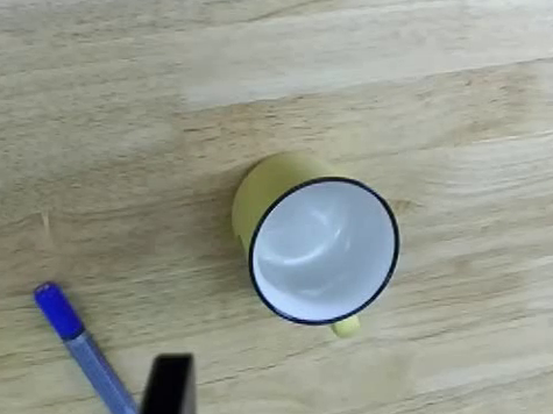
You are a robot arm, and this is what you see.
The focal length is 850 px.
Q1. i need the depth for the pen @ column 91, row 358
A) 58 centimeters
B) 28 centimeters
A1. A

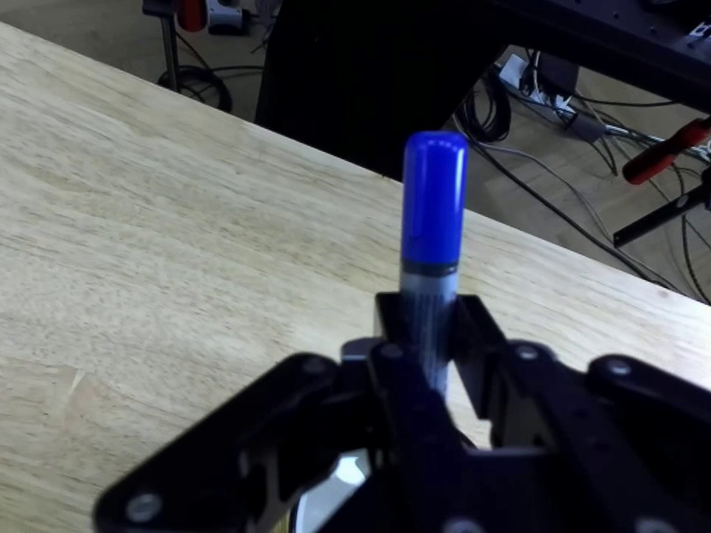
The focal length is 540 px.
Q2. i need the depth for pixel column 15, row 215
A) 30 centimeters
B) 17 centimeters
C) 55 centimeters
A2. A

